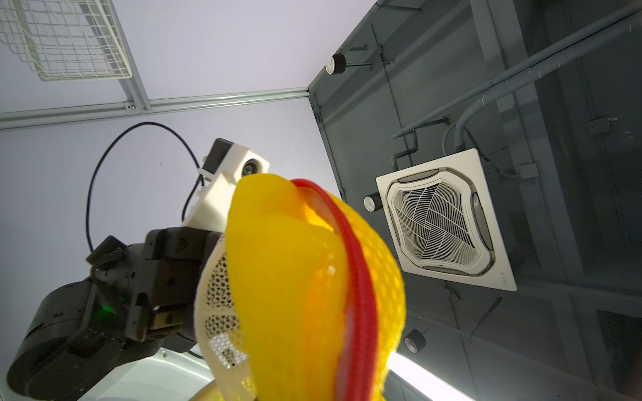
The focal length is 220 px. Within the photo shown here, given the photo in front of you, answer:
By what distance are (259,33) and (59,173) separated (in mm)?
603

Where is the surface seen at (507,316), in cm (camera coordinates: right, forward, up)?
(183.9, 215.8, -107.0)

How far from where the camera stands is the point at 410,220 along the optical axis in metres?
2.05

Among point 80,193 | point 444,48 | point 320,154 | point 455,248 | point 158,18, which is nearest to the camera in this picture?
point 158,18

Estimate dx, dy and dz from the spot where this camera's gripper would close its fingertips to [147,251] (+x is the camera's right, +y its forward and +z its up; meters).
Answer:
(-0.118, 0.062, 0.015)

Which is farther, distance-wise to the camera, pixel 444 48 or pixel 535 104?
pixel 444 48

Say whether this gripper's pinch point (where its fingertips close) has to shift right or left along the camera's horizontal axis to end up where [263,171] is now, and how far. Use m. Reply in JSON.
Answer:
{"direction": "left", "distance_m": 0.049}

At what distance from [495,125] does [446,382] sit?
188.5cm

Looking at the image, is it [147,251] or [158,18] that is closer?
[147,251]

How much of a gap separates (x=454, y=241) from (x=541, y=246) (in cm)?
53.4

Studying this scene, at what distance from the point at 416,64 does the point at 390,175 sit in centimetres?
124.0

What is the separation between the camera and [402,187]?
6.685ft

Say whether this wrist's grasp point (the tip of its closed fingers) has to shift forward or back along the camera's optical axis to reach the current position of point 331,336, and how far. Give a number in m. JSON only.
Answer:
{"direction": "back", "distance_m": 0.029}

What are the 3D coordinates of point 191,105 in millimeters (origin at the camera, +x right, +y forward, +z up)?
(-393, 711, 272)

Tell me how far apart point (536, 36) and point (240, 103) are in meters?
1.97

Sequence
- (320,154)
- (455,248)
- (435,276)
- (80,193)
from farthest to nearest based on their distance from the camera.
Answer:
(435,276)
(455,248)
(320,154)
(80,193)

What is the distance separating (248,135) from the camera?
0.79m

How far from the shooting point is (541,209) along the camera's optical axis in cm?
153.6

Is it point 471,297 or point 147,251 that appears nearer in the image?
point 147,251

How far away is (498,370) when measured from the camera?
7.582 feet

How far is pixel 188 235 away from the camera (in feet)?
0.53

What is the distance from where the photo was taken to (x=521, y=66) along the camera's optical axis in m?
1.31

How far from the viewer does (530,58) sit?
1.27 metres

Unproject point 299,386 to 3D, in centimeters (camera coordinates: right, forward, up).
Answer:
(-0.4, 6.0, -4.7)

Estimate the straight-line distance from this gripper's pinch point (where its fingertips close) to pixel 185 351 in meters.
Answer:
0.25

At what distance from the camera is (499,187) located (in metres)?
1.86

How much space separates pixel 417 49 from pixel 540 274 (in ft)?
7.16
